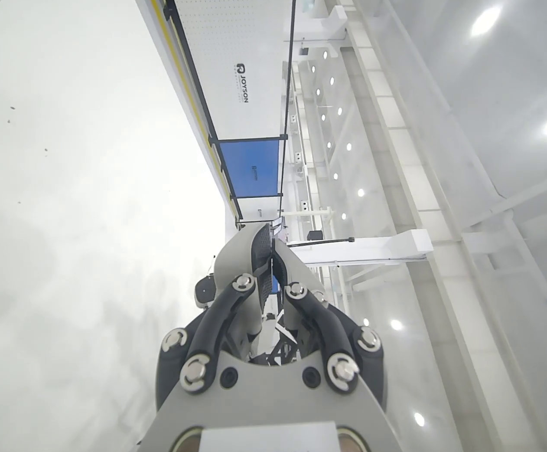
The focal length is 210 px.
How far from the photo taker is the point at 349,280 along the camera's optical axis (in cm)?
511.6

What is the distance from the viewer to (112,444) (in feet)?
0.588

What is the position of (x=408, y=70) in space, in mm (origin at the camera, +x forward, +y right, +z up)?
(4049, 2663, 3067)

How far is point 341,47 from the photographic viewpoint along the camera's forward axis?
551.0cm

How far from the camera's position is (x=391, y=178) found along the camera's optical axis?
416.4cm

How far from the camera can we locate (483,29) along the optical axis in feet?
8.734

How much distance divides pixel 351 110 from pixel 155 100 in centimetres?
580.4

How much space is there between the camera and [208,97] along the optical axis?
2166mm

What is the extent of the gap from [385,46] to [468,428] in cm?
722.0

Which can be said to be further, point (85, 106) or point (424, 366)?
point (424, 366)

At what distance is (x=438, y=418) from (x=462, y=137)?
14.008ft

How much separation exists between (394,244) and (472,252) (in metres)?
0.986

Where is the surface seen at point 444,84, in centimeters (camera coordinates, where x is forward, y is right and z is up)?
(325.3, 275.2, 227.4)

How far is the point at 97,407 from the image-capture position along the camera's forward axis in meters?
0.172

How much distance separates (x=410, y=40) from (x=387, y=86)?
2.495 ft

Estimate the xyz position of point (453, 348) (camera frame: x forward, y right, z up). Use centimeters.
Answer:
(276.5, 268.8, -182.4)

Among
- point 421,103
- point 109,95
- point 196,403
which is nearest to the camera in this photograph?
point 196,403

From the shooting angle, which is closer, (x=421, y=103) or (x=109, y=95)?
(x=109, y=95)

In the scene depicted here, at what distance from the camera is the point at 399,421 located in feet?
10.688

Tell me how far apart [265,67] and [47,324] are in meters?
2.438

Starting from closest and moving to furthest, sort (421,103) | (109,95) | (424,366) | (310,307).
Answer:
1. (310,307)
2. (109,95)
3. (424,366)
4. (421,103)

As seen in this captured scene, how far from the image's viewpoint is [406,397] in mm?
3232

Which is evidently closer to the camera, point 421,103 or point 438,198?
point 438,198
